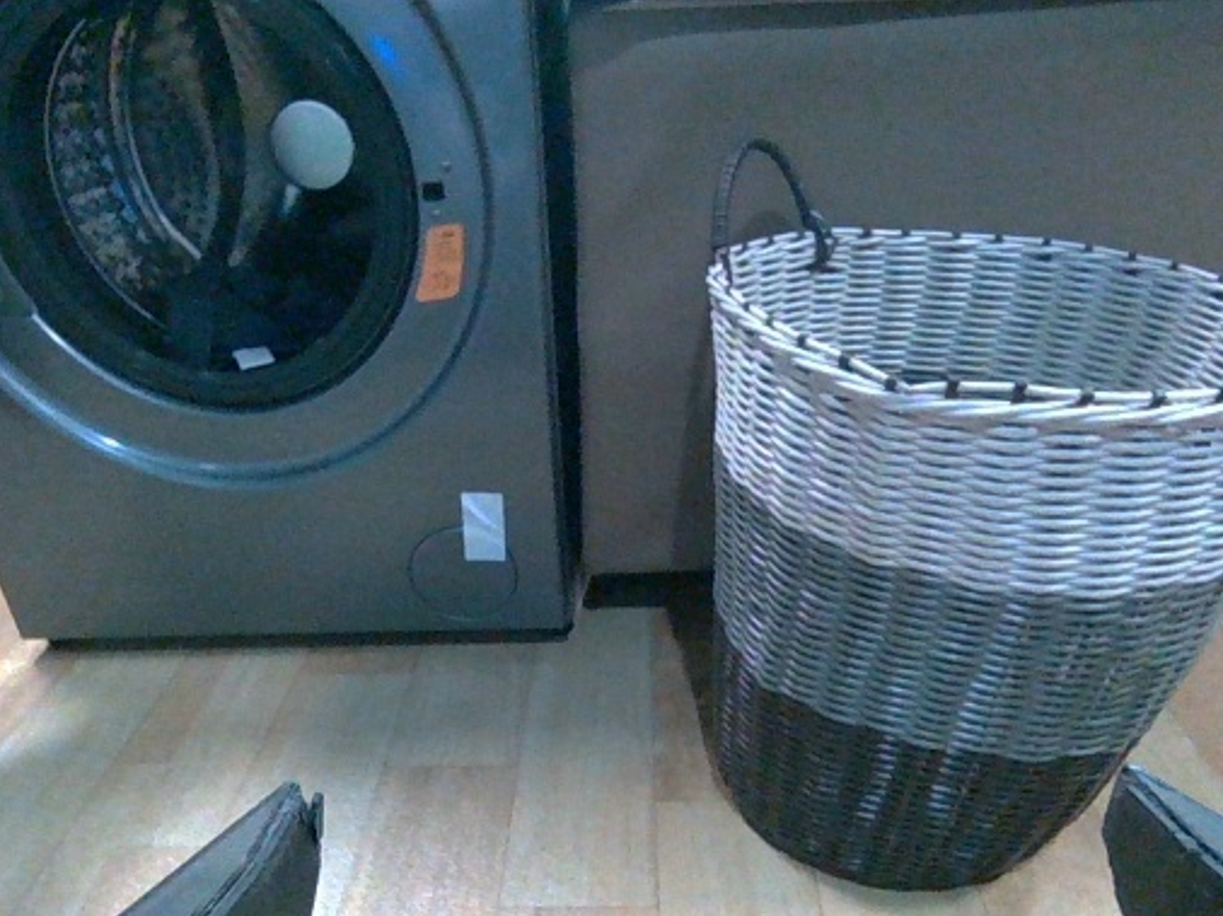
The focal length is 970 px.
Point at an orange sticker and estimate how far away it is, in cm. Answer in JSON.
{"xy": [448, 240], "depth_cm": 80.3}
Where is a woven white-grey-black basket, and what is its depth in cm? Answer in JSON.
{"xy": [1011, 458], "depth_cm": 54.2}
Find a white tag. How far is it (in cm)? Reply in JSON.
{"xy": [479, 506], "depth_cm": 93.1}
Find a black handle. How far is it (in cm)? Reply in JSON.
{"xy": [813, 221], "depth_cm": 78.8}
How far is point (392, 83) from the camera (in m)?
0.744
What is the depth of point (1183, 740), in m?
0.872
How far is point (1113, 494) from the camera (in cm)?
54.5
